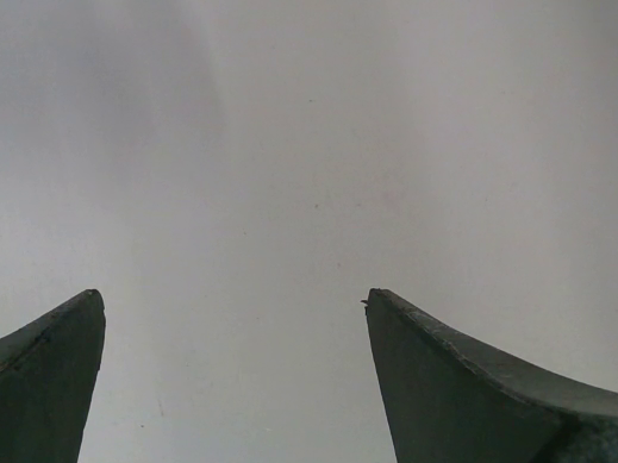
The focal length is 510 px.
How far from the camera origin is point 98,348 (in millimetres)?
134

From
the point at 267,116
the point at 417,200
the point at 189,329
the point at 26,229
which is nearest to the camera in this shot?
the point at 26,229

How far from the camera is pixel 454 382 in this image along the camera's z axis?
0.093 meters

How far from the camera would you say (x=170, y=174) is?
0.225 m

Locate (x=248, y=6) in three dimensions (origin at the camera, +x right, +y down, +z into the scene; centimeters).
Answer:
(-3.1, -11.2, 25.4)

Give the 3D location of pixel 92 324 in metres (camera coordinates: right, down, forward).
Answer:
(-0.058, 0.025, 0.130)

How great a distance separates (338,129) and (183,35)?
3.49 inches

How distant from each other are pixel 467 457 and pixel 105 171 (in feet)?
0.593

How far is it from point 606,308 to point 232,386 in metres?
0.230

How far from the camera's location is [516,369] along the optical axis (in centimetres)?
9.2

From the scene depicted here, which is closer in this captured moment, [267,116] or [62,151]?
[62,151]

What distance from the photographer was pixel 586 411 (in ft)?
0.213

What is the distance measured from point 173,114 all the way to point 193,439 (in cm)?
14.4

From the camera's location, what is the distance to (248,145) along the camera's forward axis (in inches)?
9.56

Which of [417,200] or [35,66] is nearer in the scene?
[35,66]

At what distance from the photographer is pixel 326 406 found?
23.9cm

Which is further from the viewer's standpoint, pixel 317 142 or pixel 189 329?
pixel 317 142

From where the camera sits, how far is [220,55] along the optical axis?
0.244m

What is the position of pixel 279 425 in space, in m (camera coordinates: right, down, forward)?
(-0.014, 0.087, 0.228)

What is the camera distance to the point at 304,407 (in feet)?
0.770

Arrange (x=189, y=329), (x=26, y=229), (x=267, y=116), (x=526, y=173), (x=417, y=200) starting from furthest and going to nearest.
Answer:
(x=526, y=173), (x=417, y=200), (x=267, y=116), (x=189, y=329), (x=26, y=229)

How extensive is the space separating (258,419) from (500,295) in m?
0.149

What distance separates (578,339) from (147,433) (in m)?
0.242
